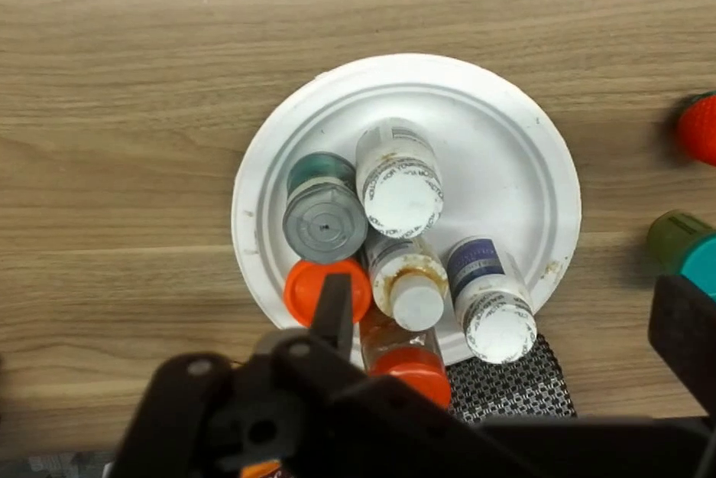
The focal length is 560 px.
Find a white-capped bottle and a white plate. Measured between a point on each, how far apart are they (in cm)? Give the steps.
White-capped bottle: at (489, 290), depth ≈ 31.8 cm
White plate: at (492, 134), depth ≈ 34.7 cm
Offset in the image plane ≈ 9.3 cm
Depth offset = 34.7 - 31.8 = 2.9 cm
Total distance = sqrt(offset in the image plane^2 + depth offset^2) = sqrt(9.3^2 + 2.9^2) = 9.7 cm
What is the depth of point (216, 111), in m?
0.334
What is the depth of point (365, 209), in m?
0.275
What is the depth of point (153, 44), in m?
0.318
